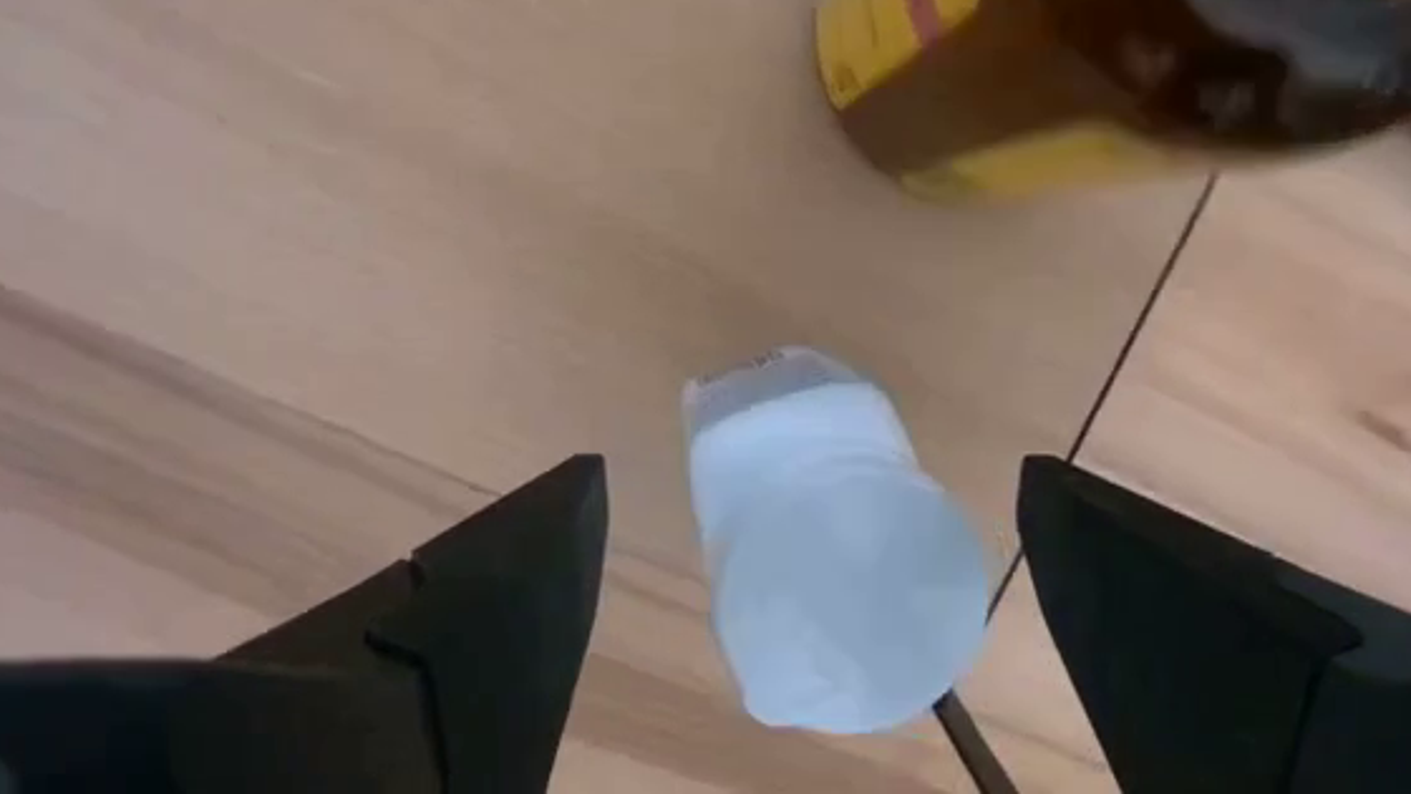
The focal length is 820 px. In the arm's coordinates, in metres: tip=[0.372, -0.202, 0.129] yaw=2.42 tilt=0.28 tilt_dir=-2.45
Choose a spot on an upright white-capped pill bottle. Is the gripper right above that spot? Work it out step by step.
Upright white-capped pill bottle: pixel (832, 548)
Spot straight below the gripper: (821, 481)
Offset right in the image ≈ 0.002 m
Offset up in the image ≈ -0.009 m
Image right, in the arm's axes = (cos(yaw), sin(yaw)) = (cos(2.42), sin(2.42)) = (-0.751, 0.661)
Image up, in the arm's axes = (-sin(yaw), cos(yaw)) = (-0.661, -0.751)
Move = offset right · image right + offset up · image up = 0.002 · (-0.751, 0.661) + (-0.009) · (-0.661, -0.751) = (0.004, 0.008) m
Goal = tip + move = (0.372, -0.202) + (0.004, 0.008) = (0.376, -0.194) m
Distance to move = √(0.004² + 0.008²) = 0.009 m
Lined up (within 0.02 m)? 0.009 < 0.02, so yes
